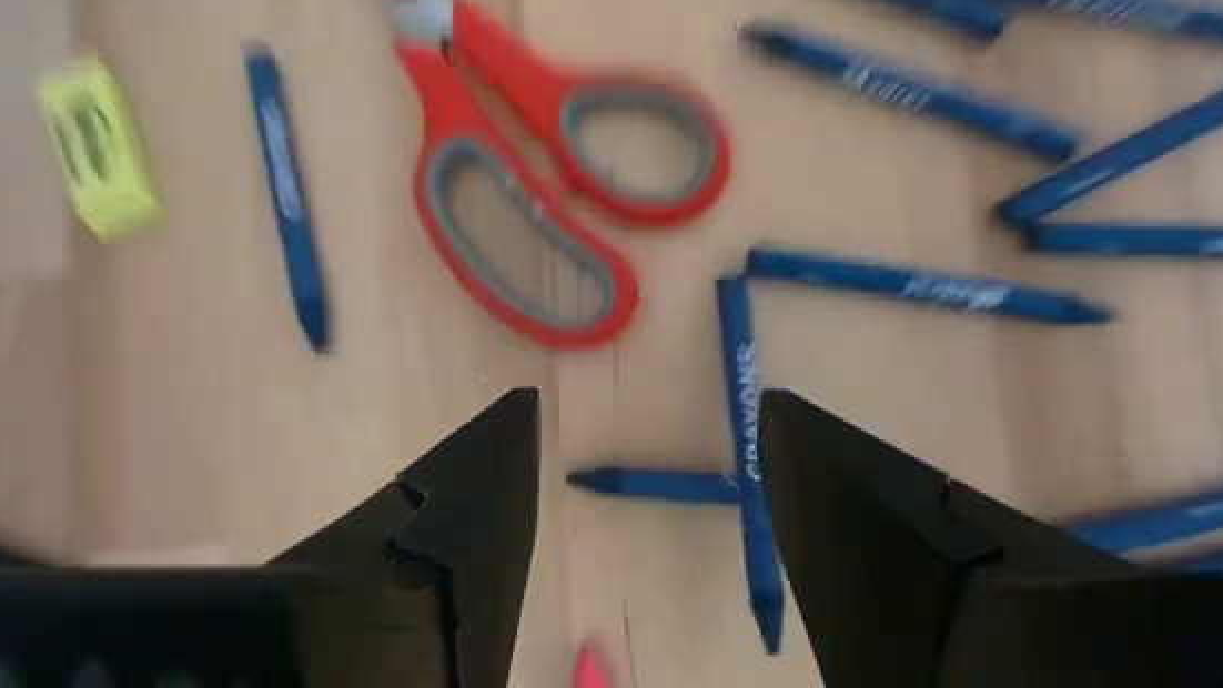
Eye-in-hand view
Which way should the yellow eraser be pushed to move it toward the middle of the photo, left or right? right
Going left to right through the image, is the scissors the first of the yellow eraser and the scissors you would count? no
